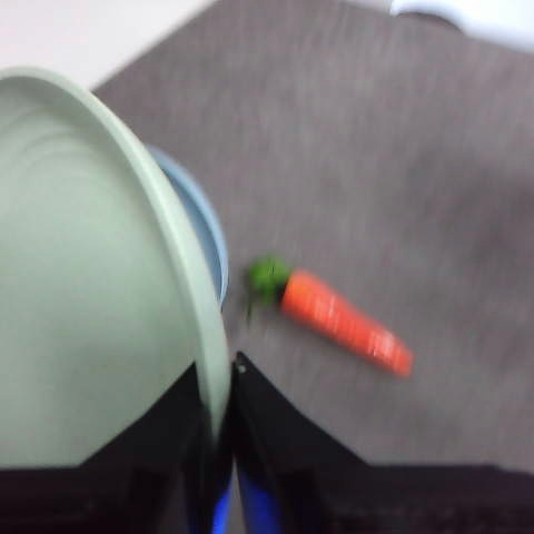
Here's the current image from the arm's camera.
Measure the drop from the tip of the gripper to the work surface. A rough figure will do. 342 mm
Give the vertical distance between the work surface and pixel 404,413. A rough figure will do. 0 mm
